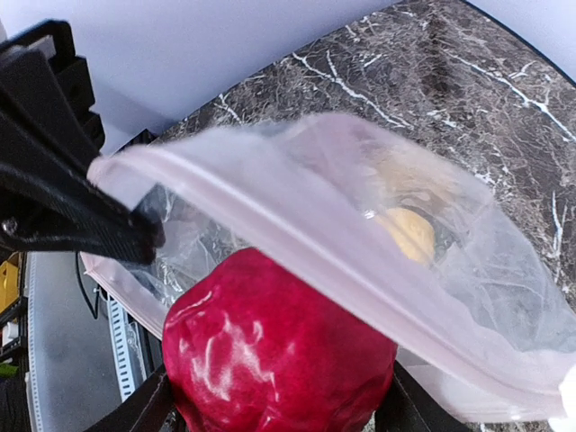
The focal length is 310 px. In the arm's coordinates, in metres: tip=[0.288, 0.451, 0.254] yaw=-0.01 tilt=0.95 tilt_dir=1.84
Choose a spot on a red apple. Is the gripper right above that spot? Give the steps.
Red apple: at (265, 355)
Going straight down, the gripper lands at: (280, 373)
Gap right in the picture: about 0.012 m, ignoring height (the point only appears left of the landing spot because of the viewpoint)
Gap up in the picture: about 0.006 m
Picture right, in the arm's axes = (cos(yaw), sin(yaw)) = (cos(-0.01), sin(-0.01)) = (1.000, -0.010)
Picture up, in the arm's axes = (-sin(yaw), cos(yaw)) = (0.010, 1.000)
Move = gap right * picture right + gap up * picture up = 0.012 * (1.000, -0.010) + 0.006 * (0.010, 1.000) = (0.012, 0.006) m
New position = tip + move = (0.288, 0.451) + (0.012, 0.006) = (0.300, 0.457) m
Distance to move = sqrt(0.012^2 + 0.006^2) = 0.013 m
Lined up (within 0.02 m)? 0.013 < 0.02, so yes
